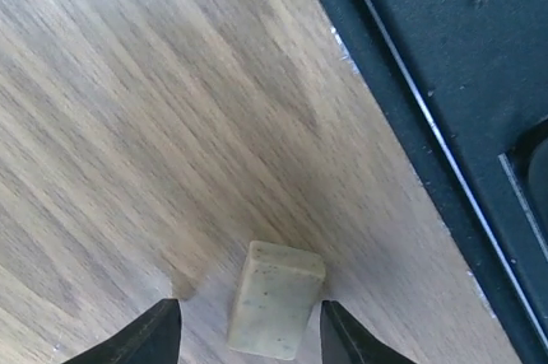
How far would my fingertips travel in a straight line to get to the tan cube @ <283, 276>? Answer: 18 mm
